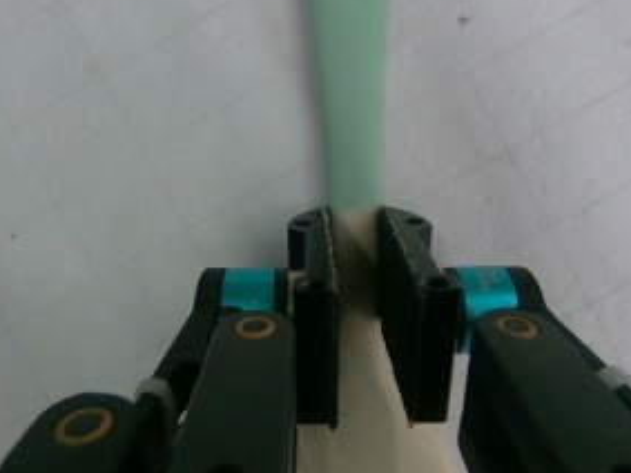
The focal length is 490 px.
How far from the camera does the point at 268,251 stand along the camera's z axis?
10.9 cm

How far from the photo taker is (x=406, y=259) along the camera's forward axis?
7.5cm

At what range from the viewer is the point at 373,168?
0.107 meters

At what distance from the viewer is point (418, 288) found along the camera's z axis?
0.069 m

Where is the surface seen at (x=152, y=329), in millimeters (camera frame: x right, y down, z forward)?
(-37, 21, 110)

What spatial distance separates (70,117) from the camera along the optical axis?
4.21 inches

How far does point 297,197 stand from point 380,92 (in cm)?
2.9

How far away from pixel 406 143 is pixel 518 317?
0.172ft

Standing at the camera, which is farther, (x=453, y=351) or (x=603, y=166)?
(x=603, y=166)

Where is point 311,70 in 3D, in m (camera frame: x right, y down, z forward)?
(-0.001, -0.037, 0.107)

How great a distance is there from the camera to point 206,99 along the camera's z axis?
0.350 ft

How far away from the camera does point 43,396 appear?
0.110 meters

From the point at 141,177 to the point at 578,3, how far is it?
0.104 m

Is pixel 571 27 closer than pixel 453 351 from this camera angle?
No

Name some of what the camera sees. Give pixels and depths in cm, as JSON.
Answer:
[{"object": "green handle", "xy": [346, 76], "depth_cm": 10.6}]

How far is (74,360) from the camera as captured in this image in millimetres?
110

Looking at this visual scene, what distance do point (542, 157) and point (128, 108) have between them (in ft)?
0.304
